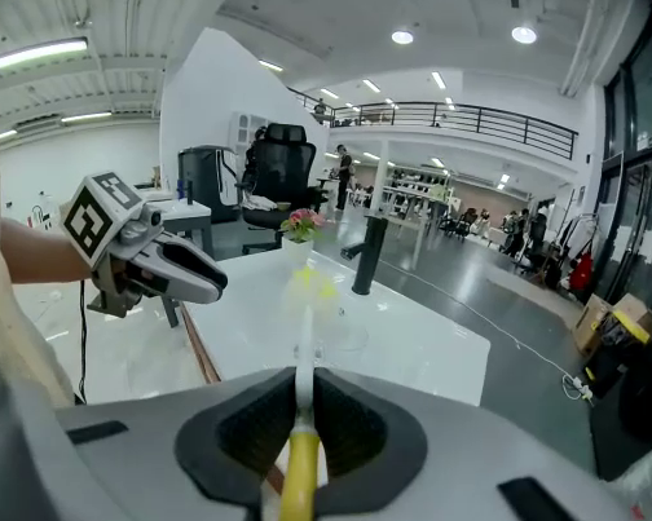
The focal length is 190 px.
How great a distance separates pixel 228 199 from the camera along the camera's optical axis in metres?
2.598

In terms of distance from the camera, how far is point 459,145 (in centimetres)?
425.5

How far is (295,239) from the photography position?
53.6 centimetres

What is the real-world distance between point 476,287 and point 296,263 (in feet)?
7.660

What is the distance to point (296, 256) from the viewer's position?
21.06 inches

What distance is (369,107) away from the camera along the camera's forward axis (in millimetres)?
5366

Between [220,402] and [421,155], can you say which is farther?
[421,155]

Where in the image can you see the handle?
(298, 493)

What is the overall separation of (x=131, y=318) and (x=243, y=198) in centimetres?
134.6

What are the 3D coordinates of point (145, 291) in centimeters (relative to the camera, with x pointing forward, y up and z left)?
(17.1, -3.3, 20.9)

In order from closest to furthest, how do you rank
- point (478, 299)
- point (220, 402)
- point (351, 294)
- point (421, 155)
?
point (220, 402) → point (351, 294) → point (478, 299) → point (421, 155)

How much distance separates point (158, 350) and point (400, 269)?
2301 mm

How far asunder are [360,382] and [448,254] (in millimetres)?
3477

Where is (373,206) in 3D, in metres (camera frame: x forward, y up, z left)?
(5.766, 1.638, -1.425)

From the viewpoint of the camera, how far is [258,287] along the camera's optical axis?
1.382 feet

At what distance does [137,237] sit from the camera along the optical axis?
0.157 m

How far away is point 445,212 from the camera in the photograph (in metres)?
4.584

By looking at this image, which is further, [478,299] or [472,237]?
[472,237]
